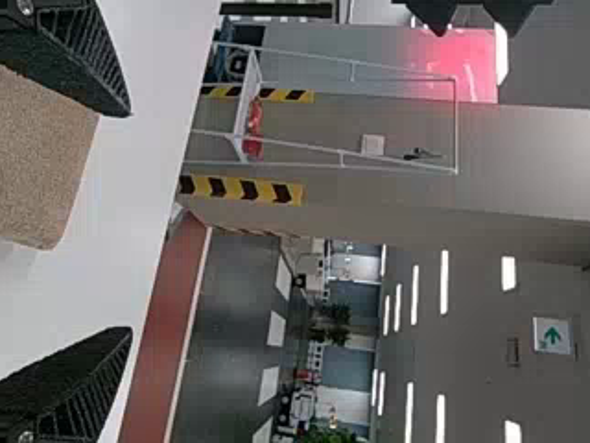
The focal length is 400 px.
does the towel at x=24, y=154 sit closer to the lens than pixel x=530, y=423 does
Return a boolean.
true
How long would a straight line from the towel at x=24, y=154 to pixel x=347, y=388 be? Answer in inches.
In the real scene, the towel at x=24, y=154 and pixel x=347, y=388 are separated by 521.3 inches, point to point.
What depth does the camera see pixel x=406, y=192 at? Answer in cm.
From where the picture was taken, pixel x=406, y=192 is about 218.1 centimeters away.
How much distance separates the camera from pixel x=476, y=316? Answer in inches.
The range from the camera to pixel x=476, y=316 is 189.1 inches.
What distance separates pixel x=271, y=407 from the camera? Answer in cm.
Pixel x=271, y=407 lies at roughly 745.9 centimeters from the camera.
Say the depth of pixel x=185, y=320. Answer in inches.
Looking through the camera, pixel x=185, y=320 is about 115.5 inches away.
